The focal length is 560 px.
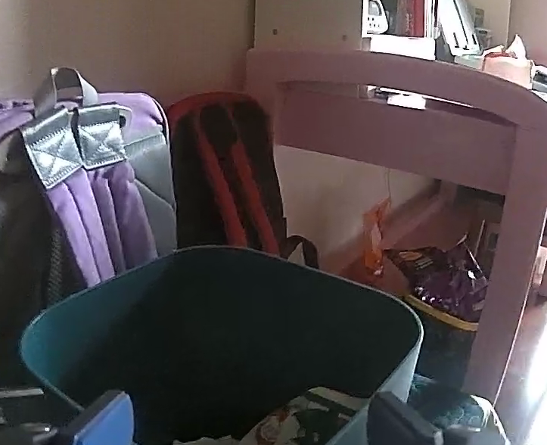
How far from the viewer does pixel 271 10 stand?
0.90m

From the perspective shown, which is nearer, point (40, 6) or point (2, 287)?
point (2, 287)

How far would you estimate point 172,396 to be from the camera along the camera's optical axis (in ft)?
1.61

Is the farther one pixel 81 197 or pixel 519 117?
pixel 519 117

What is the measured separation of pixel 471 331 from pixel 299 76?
2.038 ft

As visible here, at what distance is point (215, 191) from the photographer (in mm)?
800

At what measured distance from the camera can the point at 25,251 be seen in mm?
420

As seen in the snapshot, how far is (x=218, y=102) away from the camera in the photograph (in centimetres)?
81.3

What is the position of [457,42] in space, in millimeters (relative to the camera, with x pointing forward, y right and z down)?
(1298, 453, -449)

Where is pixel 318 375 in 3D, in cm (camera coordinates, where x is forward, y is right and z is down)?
(44.8, 3.7, 12.4)

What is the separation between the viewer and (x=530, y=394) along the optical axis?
140.3cm

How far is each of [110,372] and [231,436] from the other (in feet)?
0.46

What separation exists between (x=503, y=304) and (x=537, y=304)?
1.25 m

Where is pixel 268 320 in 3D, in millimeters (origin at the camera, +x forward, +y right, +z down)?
(467, -4, 81)

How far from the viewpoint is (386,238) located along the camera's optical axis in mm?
1526

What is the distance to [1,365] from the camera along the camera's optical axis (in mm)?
423

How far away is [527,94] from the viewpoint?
677 mm

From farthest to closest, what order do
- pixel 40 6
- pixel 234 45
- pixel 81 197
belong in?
pixel 234 45 → pixel 40 6 → pixel 81 197

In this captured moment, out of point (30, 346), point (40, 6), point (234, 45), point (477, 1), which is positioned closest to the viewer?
point (30, 346)

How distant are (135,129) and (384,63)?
424 mm

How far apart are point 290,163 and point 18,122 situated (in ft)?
2.55

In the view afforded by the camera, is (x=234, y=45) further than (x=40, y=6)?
Yes

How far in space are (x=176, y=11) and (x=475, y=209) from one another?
1.20 meters
